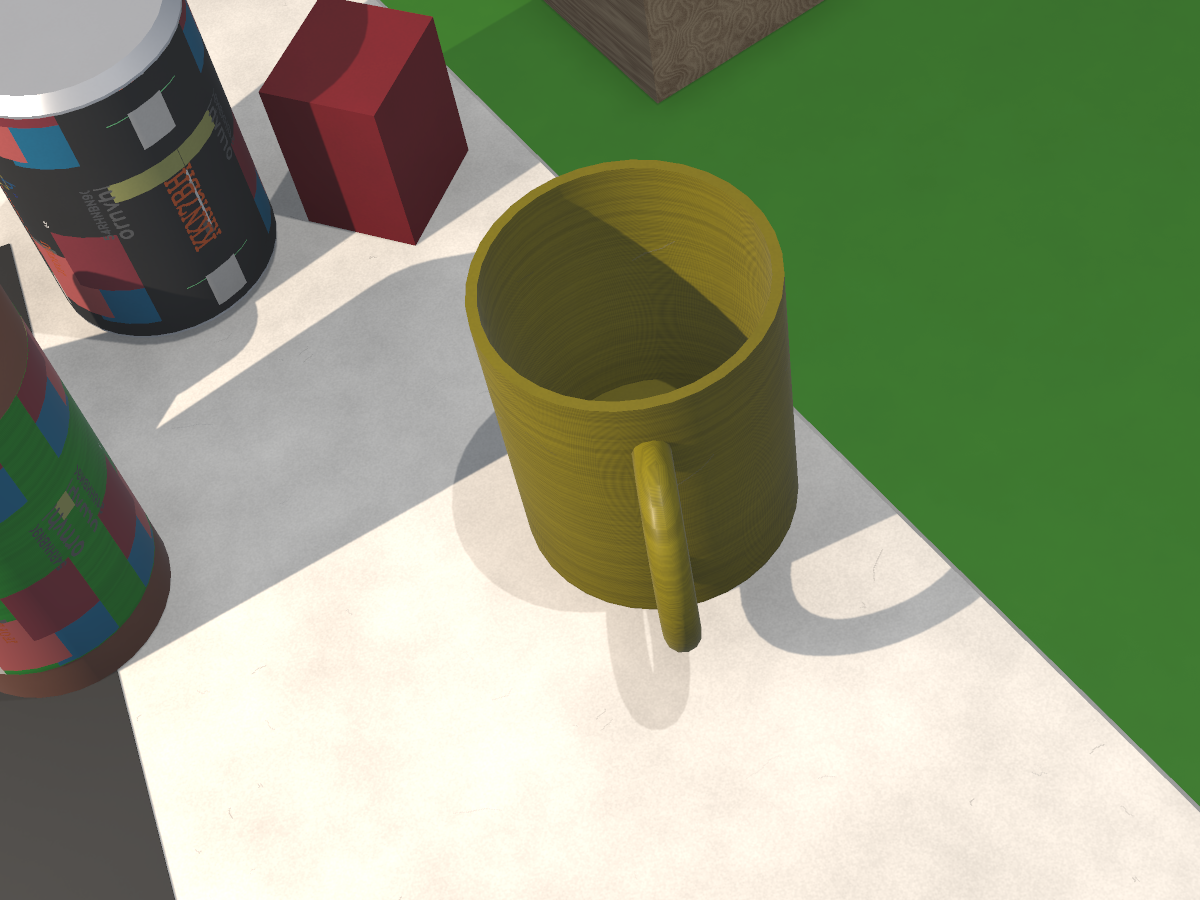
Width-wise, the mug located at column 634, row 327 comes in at 78 millimetres.
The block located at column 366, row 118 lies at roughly 556 millimetres from the camera.
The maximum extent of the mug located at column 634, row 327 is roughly 126 millimetres.
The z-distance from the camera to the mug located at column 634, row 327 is 535 millimetres.
